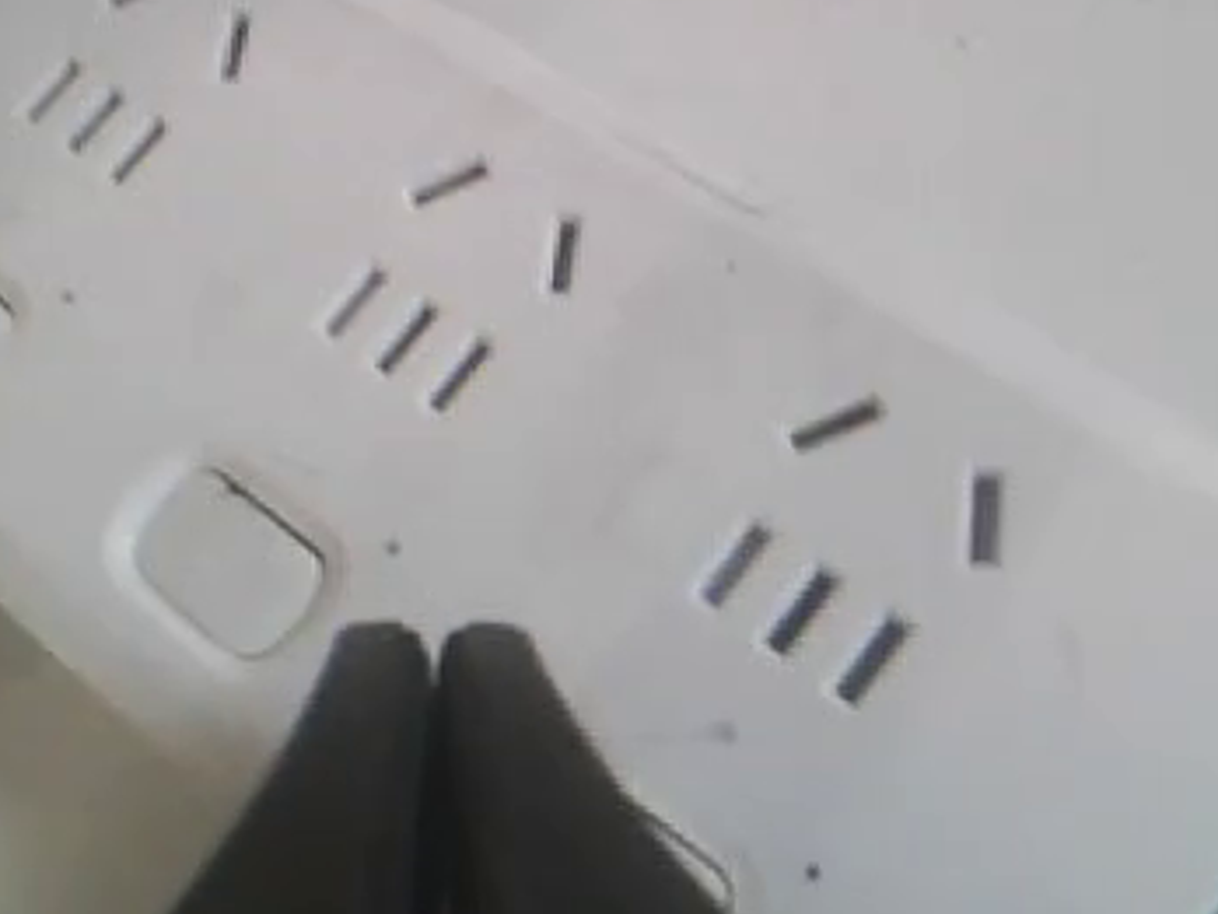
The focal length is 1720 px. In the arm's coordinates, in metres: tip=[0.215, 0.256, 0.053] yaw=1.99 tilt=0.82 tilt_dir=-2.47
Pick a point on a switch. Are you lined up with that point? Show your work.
Switch: pixel (229, 551)
Where the gripper would land if it went straight down: (502, 882)
Gap right in the picture ≈ -0.016 m
Gap up in the picture ≈ 0.021 m
Picture right, in the arm's axes = (cos(yaw), sin(yaw)) = (cos(1.99), sin(1.99)) = (-0.407, 0.913)
Picture up, in the arm's axes = (-sin(yaw), cos(yaw)) = (-0.913, -0.407)
Move = gap right * picture right + gap up * picture up = -0.016 * (-0.407, 0.913) + 0.021 * (-0.913, -0.407) = (-0.013, -0.023) m
Target = tip + move = (0.215, 0.256) + (-0.013, -0.023) = (0.202, 0.233) m
Distance to move = sqrt((-0.013)^2 + (-0.023)^2) = 0.026 m
Lined up (within 0.02 m)? 0.026 >= 0.02, so no
